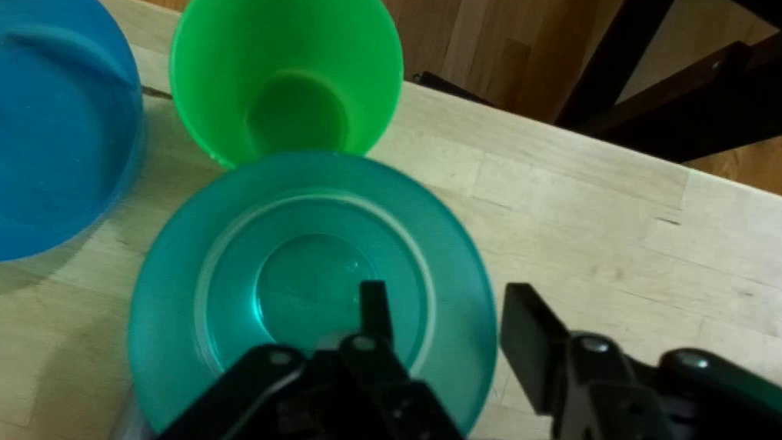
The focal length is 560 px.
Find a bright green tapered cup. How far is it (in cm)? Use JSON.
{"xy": [287, 50], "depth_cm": 24.6}
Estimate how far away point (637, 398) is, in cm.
9.9
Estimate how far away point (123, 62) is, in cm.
24.7
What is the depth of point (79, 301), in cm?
26.5
